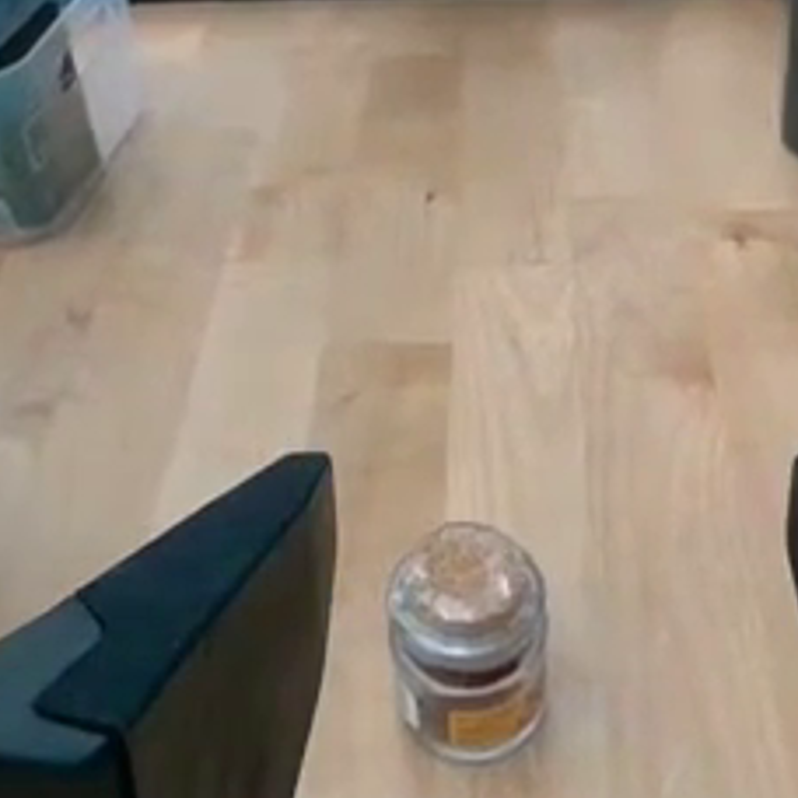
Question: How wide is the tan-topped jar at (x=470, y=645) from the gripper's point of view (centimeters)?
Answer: 3.7 cm

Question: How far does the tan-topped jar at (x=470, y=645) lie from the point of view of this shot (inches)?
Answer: 10.5 in

